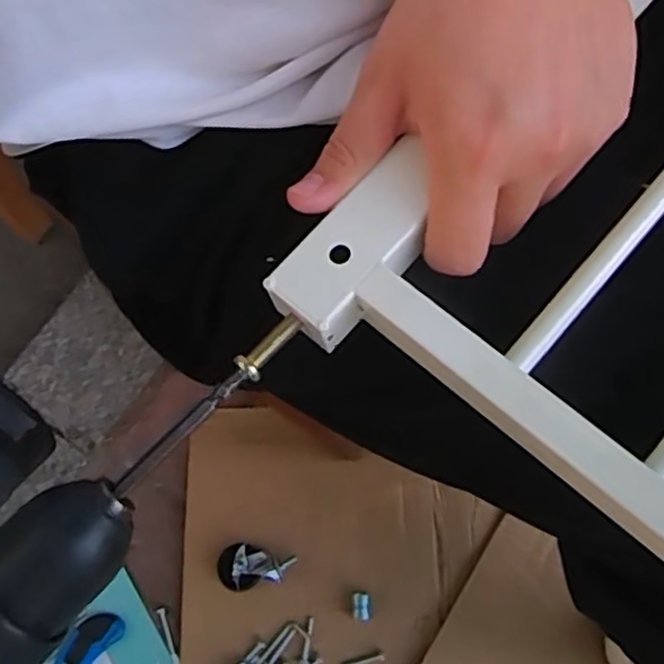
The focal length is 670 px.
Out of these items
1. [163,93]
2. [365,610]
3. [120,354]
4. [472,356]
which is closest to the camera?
[472,356]

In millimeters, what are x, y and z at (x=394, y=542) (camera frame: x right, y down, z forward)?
(67, 225, 718)

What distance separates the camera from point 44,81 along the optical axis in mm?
260

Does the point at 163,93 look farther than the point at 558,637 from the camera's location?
No

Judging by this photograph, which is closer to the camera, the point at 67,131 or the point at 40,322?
the point at 67,131

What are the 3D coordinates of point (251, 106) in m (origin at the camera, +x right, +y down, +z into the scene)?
(-0.035, -0.097, 0.291)

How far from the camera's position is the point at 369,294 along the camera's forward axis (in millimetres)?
242

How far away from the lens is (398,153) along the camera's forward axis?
0.255 m

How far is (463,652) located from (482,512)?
0.463 feet

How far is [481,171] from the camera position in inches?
8.95

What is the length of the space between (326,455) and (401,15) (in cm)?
56.3

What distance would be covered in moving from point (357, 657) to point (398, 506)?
156mm

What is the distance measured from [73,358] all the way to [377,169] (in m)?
0.630

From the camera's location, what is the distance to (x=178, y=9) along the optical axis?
0.258m

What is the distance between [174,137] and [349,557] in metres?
0.527

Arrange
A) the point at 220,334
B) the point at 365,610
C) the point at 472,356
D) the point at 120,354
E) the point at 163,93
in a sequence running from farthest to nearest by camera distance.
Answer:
the point at 120,354
the point at 365,610
the point at 220,334
the point at 163,93
the point at 472,356

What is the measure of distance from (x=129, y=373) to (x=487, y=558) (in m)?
0.448

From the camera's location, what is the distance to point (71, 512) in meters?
0.232

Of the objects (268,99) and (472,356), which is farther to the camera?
(268,99)

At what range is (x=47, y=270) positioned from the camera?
853 millimetres

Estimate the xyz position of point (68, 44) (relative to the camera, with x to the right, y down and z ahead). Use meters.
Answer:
(-0.098, -0.106, 0.249)

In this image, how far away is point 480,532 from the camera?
0.725 metres

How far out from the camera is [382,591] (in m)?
0.699
